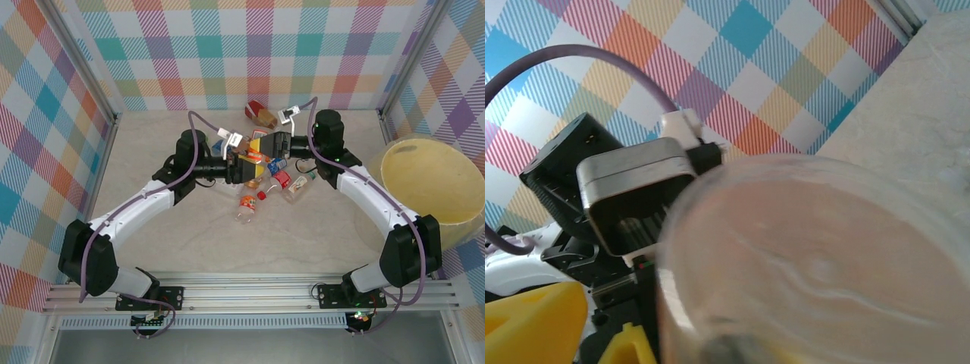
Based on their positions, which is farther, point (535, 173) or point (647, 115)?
point (647, 115)

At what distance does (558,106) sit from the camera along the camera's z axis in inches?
24.95

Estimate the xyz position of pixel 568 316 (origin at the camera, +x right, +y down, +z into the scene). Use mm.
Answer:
(-44, 38, 83)

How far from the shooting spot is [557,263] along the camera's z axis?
0.831ft

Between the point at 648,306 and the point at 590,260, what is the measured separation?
0.396ft

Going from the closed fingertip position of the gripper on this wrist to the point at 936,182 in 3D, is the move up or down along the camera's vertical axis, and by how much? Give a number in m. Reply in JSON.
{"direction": "up", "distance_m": 0.035}

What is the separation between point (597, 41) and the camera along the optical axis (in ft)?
1.968

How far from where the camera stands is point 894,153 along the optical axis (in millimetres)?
509

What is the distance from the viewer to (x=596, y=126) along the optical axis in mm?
194

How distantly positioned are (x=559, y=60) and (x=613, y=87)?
0.376ft

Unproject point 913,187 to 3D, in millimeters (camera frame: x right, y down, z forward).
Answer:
(285, 7, 444)

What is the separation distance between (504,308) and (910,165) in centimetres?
53.2

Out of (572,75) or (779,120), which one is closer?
(572,75)

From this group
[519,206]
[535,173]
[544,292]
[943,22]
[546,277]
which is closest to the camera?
[544,292]

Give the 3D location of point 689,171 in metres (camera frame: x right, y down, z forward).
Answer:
(-0.013, -0.004, 0.115)

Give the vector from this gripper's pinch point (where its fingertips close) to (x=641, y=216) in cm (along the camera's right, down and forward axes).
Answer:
(-3.5, -2.1, 3.0)

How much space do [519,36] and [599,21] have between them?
155 mm

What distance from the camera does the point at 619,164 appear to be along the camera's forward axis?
120 mm

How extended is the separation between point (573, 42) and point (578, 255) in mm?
524

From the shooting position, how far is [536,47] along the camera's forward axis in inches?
23.09

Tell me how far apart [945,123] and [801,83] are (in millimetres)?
325

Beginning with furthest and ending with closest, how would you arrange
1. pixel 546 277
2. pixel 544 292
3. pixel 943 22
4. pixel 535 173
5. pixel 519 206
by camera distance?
pixel 519 206, pixel 943 22, pixel 546 277, pixel 535 173, pixel 544 292

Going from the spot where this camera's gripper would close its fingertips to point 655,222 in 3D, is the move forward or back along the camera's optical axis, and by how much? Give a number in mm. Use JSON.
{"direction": "forward", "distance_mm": 36}

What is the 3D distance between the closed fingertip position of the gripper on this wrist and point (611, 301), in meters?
0.085

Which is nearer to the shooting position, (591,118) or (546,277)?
(591,118)

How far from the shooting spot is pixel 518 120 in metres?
0.630

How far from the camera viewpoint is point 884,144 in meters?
0.539
